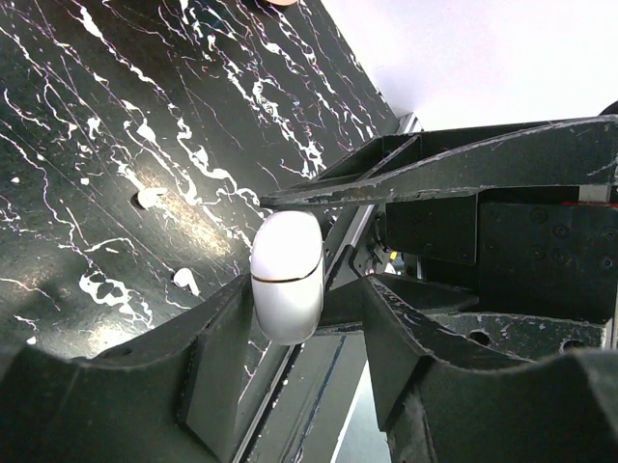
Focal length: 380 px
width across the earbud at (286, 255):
0.9 inches
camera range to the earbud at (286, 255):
4.6 inches
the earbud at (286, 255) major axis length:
1.8 inches
